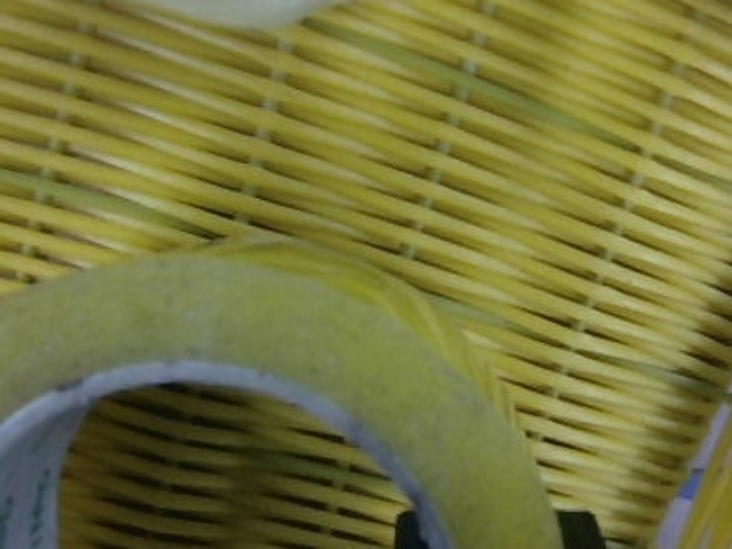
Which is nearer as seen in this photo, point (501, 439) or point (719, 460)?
point (501, 439)

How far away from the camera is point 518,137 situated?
0.18 meters

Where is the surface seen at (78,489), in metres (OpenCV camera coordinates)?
(-0.060, 0.045, 0.196)

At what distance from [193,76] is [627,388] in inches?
4.44

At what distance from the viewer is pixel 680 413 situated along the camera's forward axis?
0.20 m

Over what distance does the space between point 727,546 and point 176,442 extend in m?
0.12

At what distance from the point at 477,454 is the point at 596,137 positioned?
3.13 inches

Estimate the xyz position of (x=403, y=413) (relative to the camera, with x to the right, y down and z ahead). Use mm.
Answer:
(5, 19, 126)

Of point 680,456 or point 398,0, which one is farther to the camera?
point 680,456

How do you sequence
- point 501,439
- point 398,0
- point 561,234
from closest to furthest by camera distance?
1. point 501,439
2. point 398,0
3. point 561,234

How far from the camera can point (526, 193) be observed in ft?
0.59

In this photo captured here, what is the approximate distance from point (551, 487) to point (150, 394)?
0.09 metres

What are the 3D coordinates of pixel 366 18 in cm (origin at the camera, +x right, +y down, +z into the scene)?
(0.0, -4.7, 16.6)

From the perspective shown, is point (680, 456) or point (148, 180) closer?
point (148, 180)

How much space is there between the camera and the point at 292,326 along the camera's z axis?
0.13 meters

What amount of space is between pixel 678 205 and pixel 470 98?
4.9cm

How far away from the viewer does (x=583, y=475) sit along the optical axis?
20.5cm

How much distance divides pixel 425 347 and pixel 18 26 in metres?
0.10

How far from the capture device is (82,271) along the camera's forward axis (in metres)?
0.13

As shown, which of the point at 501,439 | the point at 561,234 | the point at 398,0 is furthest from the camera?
the point at 561,234

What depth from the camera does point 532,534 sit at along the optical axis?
0.13 m

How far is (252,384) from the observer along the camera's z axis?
0.13 m

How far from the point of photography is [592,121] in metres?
0.18
